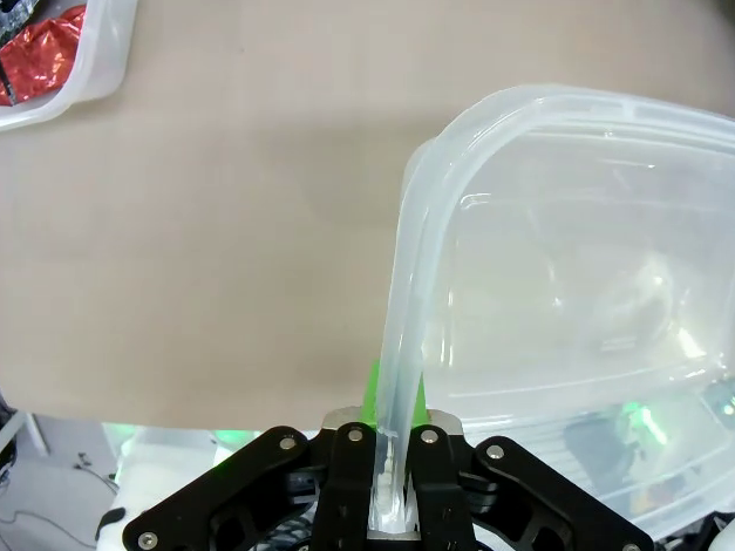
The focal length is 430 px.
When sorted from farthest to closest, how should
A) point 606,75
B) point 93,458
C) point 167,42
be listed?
1. point 93,458
2. point 606,75
3. point 167,42

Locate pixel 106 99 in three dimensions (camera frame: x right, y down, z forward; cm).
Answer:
(-21.4, -14.6, 28.1)

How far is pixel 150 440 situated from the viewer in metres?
0.487

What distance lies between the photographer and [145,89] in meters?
0.284

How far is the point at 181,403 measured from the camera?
1.222 feet

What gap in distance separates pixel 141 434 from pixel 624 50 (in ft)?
2.363

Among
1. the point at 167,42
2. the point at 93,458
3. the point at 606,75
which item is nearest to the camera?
the point at 167,42

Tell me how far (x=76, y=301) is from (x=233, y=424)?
0.634ft

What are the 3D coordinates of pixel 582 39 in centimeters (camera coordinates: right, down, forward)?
(18.9, -21.0, 30.2)

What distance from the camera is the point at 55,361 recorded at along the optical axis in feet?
1.135

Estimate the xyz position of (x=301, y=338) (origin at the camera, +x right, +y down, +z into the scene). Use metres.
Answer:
(-0.057, 0.054, 0.363)

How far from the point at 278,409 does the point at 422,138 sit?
27.4 cm

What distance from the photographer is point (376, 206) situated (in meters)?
0.334

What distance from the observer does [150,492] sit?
0.410 metres

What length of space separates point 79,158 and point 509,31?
14.75 inches

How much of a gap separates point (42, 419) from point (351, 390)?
173.5cm

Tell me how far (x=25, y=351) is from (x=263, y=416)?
270 millimetres

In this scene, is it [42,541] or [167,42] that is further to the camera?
[42,541]

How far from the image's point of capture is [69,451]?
1.401m

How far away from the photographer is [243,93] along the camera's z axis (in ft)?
0.970

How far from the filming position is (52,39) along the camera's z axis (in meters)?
0.220

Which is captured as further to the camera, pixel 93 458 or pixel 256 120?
pixel 93 458

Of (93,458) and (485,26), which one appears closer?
(485,26)
